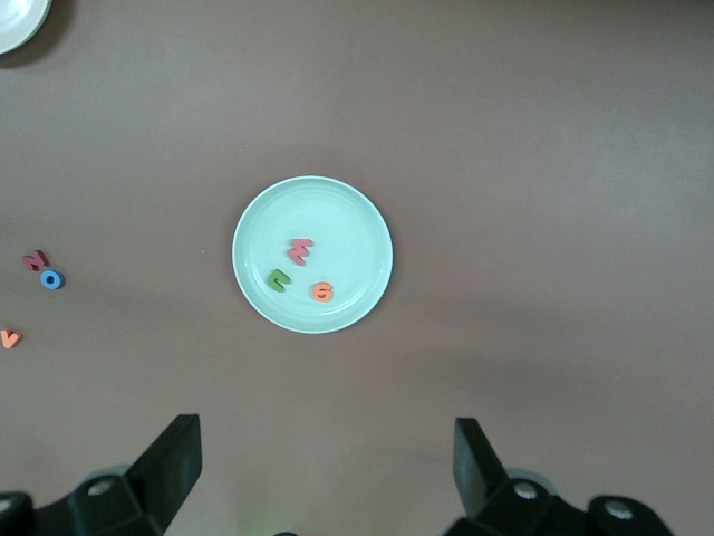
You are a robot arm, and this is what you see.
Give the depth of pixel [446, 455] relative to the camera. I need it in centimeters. 62.0 centimeters
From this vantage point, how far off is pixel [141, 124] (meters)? 0.530 meters
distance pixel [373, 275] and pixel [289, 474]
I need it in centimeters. 32.4 centimeters
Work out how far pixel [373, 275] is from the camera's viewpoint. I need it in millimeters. 554 millimeters
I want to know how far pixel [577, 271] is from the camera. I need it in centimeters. 56.5 centimeters
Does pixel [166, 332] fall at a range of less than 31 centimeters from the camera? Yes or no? no
